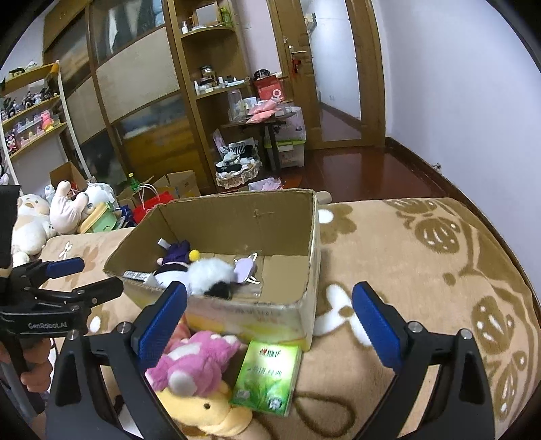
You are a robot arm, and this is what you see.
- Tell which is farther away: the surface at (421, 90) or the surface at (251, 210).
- The surface at (421, 90).
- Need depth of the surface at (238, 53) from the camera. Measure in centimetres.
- About 102.3 centimeters.
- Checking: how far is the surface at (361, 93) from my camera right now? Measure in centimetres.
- About 143.7 centimeters.
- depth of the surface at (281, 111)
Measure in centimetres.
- About 99.8 centimeters.
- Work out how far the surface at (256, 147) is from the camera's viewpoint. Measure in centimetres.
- About 140.7 centimeters.
